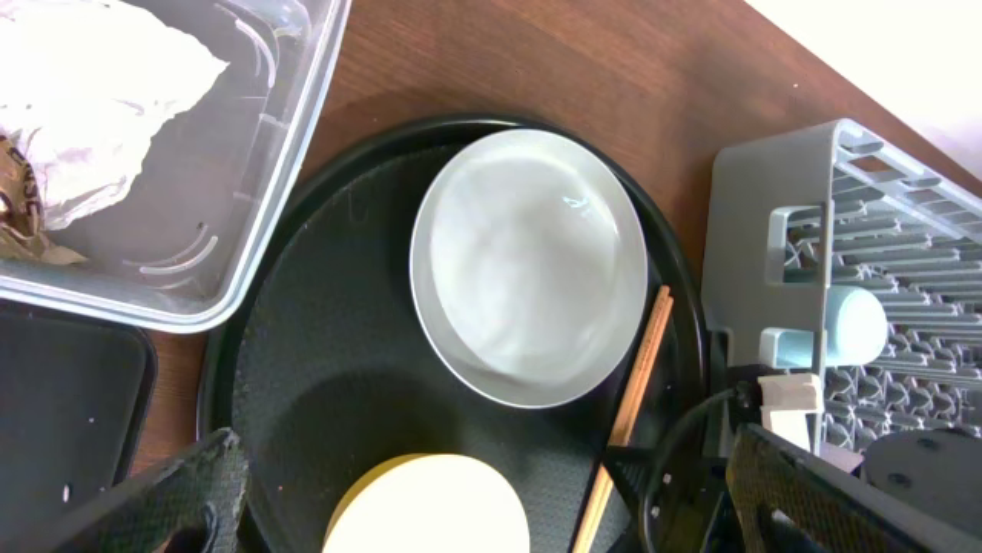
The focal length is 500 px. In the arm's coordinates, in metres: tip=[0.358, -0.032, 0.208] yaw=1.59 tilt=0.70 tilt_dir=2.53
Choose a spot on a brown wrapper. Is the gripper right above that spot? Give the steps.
Brown wrapper: pixel (25, 245)
Spot straight below the gripper: (324, 364)
Offset right in the picture ≈ -0.125 m
Offset up in the picture ≈ 0.054 m
Picture right, in the arm's axes = (cos(yaw), sin(yaw)) = (cos(1.59), sin(1.59)) = (-0.019, 1.000)
Picture up, in the arm's axes = (-sin(yaw), cos(yaw)) = (-1.000, -0.019)
Move = offset right * picture right + offset up * picture up = -0.125 * (-0.019, 1.000) + 0.054 * (-1.000, -0.019) = (-0.052, -0.126) m
New position = tip + move = (0.358, -0.032) + (-0.052, -0.126) = (0.306, -0.158) m
Distance to move = sqrt((-0.052)^2 + (-0.126)^2) = 0.136 m
Lined up (within 0.02 m)? 0.136 >= 0.02, so no
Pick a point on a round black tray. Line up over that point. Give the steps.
Round black tray: pixel (335, 392)
Spot straight below the gripper: (324, 364)
Offset right in the picture ≈ 0.007 m
Offset up in the picture ≈ -0.016 m
Picture right, in the arm's axes = (cos(yaw), sin(yaw)) = (cos(1.59), sin(1.59)) = (-0.019, 1.000)
Picture up, in the arm's axes = (-sin(yaw), cos(yaw)) = (-1.000, -0.019)
Move = offset right * picture right + offset up * picture up = 0.007 * (-0.019, 1.000) + (-0.016) * (-1.000, -0.019) = (0.016, 0.007) m
New position = tip + move = (0.358, -0.032) + (0.016, 0.007) = (0.374, -0.025) m
Distance to move = sqrt(0.016^2 + 0.007^2) = 0.017 m
Lined up before moving (within 0.02 m)? 0.017 < 0.02, so yes
